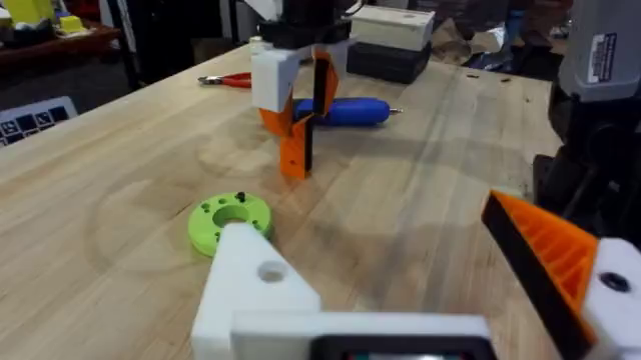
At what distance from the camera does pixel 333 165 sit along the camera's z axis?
1.701 ft

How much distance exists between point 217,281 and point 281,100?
279 mm

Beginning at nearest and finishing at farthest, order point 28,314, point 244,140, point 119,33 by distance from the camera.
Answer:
point 28,314, point 244,140, point 119,33

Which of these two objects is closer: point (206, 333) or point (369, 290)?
point (206, 333)

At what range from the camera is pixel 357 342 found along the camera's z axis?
0.102 metres

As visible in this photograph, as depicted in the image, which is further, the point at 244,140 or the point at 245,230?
the point at 244,140

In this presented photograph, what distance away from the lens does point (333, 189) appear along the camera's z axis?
0.473 m

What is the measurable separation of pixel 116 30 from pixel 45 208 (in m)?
1.239

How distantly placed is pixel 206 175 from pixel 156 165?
75 mm

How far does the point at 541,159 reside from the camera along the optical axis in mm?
535

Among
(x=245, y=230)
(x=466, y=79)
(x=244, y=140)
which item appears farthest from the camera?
(x=466, y=79)

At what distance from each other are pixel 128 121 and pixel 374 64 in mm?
498

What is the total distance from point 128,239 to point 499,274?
388 mm

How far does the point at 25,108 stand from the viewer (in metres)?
1.279

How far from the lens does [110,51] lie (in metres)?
3.482

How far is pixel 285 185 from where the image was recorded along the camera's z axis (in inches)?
18.75

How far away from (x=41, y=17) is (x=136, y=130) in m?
1.131

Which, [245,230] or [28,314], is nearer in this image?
[245,230]

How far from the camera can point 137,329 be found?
12.04 inches

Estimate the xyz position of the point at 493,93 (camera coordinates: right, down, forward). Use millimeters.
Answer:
(371, -191, 771)

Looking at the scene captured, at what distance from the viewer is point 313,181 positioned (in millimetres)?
485

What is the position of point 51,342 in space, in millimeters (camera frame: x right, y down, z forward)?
(-214, 128, 294)

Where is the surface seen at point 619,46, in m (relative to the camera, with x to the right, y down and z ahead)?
(0.274, -0.125, 0.331)
